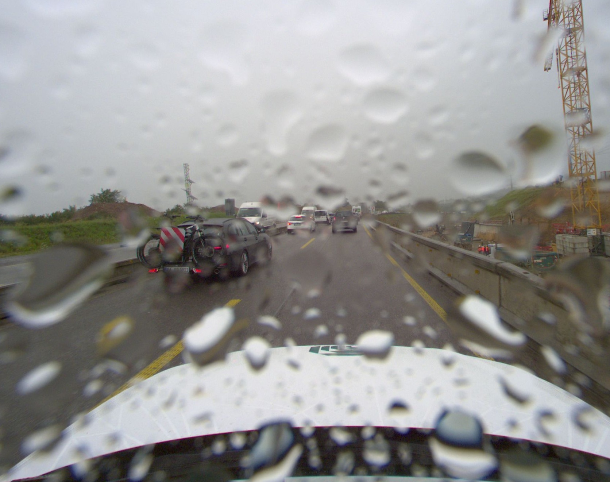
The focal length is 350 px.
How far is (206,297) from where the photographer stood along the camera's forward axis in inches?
285

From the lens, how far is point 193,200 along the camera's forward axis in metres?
7.18

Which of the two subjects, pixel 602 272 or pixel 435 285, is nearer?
pixel 435 285

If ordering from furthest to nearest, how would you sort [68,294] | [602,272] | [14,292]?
[602,272]
[68,294]
[14,292]

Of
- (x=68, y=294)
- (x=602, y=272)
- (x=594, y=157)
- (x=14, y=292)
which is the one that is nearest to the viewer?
(x=14, y=292)

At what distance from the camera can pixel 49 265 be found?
6479mm

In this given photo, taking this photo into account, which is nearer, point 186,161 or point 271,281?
point 186,161

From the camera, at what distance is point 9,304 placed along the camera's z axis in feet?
20.2

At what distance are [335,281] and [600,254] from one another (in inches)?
1402

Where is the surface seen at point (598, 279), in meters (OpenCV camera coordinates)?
(25.15, 3.27, 28.59)

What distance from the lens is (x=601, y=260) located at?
97.1 feet

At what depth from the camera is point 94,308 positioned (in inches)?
264

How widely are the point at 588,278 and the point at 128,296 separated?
35.5 metres

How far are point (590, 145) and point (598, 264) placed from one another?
11427mm

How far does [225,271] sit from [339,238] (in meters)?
18.3

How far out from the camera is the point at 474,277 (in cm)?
545

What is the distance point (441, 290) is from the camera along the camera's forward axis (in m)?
6.69

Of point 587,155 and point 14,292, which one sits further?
point 587,155

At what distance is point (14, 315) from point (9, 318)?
7cm

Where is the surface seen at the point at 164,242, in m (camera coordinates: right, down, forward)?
(-2.67, 0.01, 7.10)

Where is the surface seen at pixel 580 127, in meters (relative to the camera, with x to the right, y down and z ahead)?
(26.07, -10.54, 30.60)

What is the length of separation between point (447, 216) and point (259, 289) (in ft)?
13.4

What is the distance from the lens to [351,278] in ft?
26.4
